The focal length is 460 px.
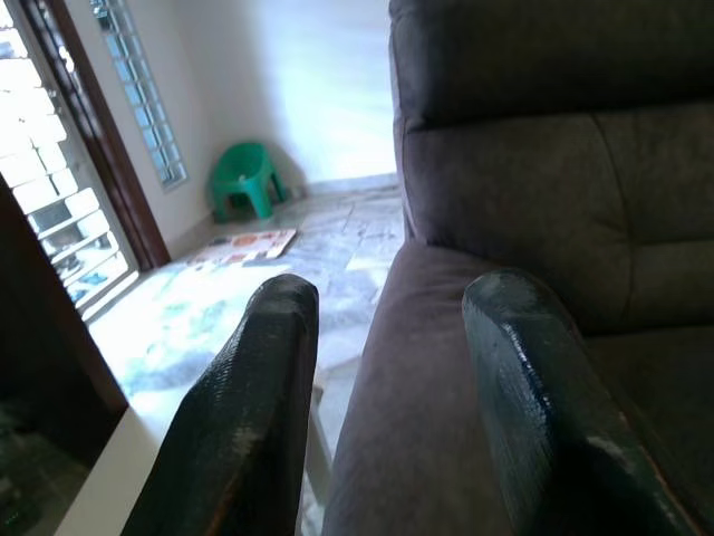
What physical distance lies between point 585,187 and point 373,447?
45.1 centimetres

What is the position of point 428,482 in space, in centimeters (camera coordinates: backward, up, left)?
(-30.9, -15.4, -4.9)

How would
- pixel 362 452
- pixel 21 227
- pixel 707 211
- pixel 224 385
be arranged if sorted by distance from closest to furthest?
pixel 224 385
pixel 362 452
pixel 707 211
pixel 21 227

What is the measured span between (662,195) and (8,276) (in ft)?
3.459

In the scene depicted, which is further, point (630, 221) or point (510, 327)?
point (630, 221)

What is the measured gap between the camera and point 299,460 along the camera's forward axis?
74mm

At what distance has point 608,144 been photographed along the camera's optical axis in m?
0.595

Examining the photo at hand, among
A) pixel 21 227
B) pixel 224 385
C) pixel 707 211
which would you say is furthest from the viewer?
pixel 21 227

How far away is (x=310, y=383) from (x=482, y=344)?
3.5 cm

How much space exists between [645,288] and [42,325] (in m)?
0.985

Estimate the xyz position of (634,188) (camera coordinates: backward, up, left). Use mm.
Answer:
(-589, 97, -364)

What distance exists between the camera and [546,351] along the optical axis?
66 millimetres

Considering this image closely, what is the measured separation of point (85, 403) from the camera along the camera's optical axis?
863mm

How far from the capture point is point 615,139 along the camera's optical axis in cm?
59.4

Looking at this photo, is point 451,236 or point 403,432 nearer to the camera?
point 403,432

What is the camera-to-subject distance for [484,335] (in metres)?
0.086

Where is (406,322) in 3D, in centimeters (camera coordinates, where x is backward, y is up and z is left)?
(-51.7, -7.0, -5.5)

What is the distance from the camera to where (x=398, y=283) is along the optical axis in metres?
0.622

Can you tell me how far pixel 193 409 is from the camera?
0.199 ft

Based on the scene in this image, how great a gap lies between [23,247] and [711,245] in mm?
1040

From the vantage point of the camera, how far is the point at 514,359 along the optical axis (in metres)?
0.068

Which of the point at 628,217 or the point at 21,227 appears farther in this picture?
the point at 21,227
